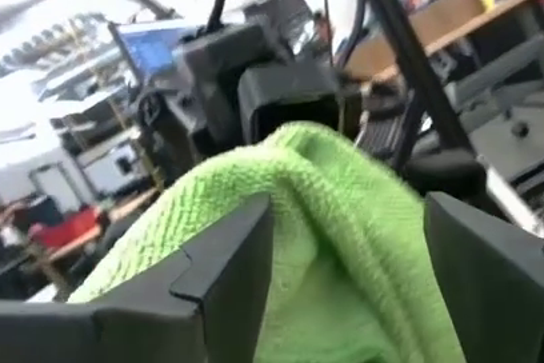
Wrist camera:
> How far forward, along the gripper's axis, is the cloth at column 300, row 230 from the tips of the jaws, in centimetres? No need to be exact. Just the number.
1
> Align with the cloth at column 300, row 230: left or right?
left
